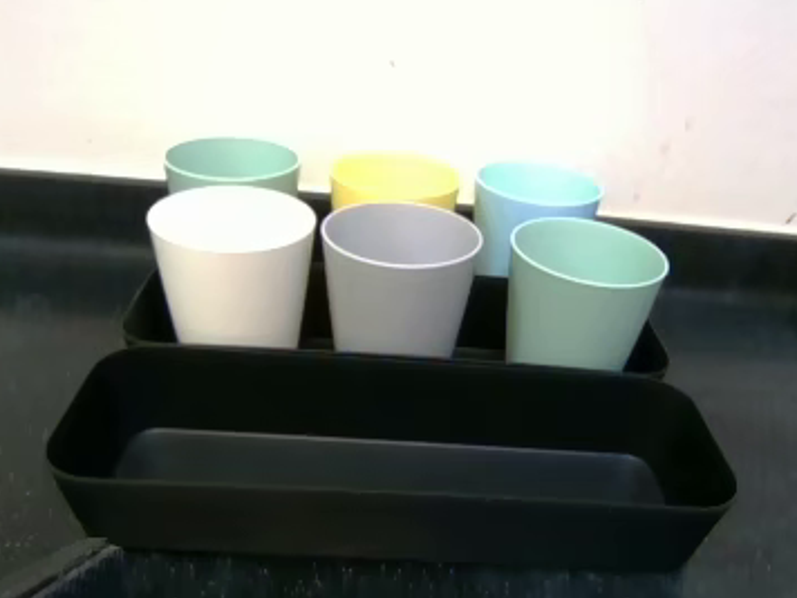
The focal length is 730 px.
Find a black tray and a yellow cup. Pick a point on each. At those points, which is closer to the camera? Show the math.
Black tray: at (233, 451), depth ≈ 33.9 cm
Yellow cup: at (372, 175), depth ≈ 45.7 cm
Compare the depths: 33.9 < 45.7
Answer: black tray
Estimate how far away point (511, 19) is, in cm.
42.6
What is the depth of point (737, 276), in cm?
52.3
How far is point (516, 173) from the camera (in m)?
0.471
